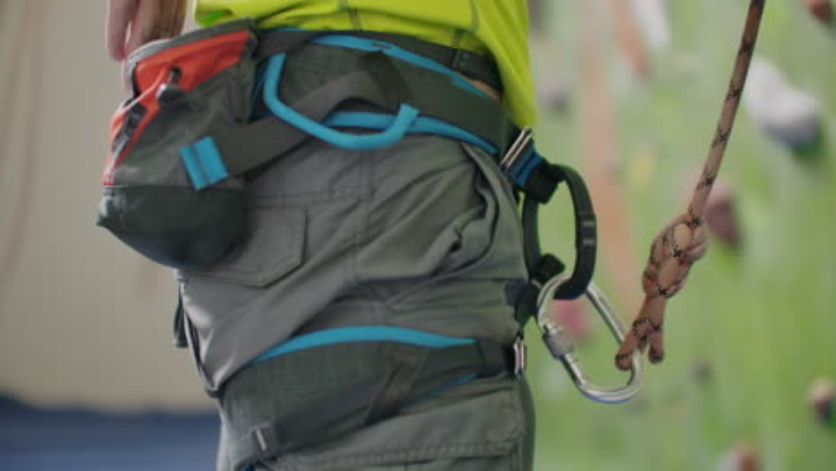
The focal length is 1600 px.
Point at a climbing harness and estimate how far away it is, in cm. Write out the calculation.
Location: (270, 116)
Edges: (125, 106), (592, 239)
Apparent size = √((592 - 125)² + (239 - 106)²) = 486 px
True size ≈ 35.6 cm
Distance = focal length × true size / apparent size = 1600 × 35.6 / 486 = 117.2 cm
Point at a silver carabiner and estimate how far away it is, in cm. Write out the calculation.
Location: (568, 347)
Edges: (545, 284), (624, 400)
Apparent size = √((624 - 545)² + (400 - 284)²) = 140 px
True size ≈ 11.4 cm
Distance = focal length × true size / apparent size = 1600 × 11.4 / 140 = 130.3 cm
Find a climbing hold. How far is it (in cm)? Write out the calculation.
Location: (781, 107)
Edges: (751, 70), (811, 143)
Apparent size = √((811 - 751)² + (143 - 70)²) = 94 px
True size ≈ 13.5 cm
Distance = focal length × true size / apparent size = 1600 × 13.5 / 94 = 229.8 cm
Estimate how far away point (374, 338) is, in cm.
115.7
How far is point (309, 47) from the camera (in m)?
1.21
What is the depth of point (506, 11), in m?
1.26
